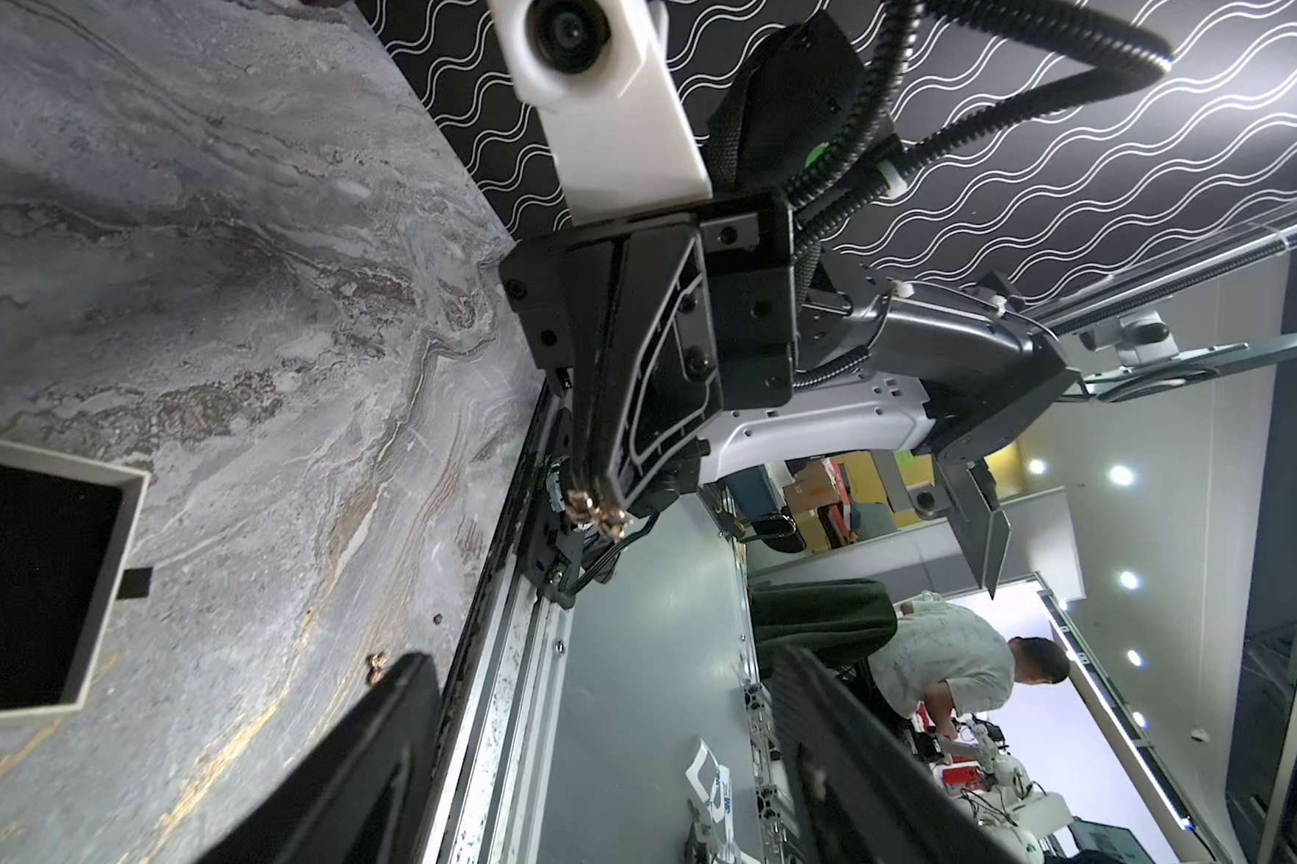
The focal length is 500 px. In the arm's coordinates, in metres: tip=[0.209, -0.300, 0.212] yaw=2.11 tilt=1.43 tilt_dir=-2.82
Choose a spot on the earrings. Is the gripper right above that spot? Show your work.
Earrings: pixel (605, 516)
Going straight down, the gripper lands at: (107, 814)
Gap right in the picture ≈ 0.003 m
Gap up in the picture ≈ 0.038 m
Picture right, in the arm's axes = (cos(yaw), sin(yaw)) = (cos(2.11), sin(2.11)) = (-0.513, 0.858)
Picture up, in the arm's axes = (-sin(yaw), cos(yaw)) = (-0.858, -0.513)
Move = gap right · picture right + gap up · picture up = 0.003 · (-0.513, 0.858) + 0.038 · (-0.858, -0.513) = (-0.034, -0.017) m
New position = tip + move = (0.209, -0.300) + (-0.034, -0.017) = (0.175, -0.317) m
Length of the move = √((-0.034)² + (-0.017)²) = 0.038 m
Lined up (within 0.02 m)? 0.038 ≥ 0.02, so no
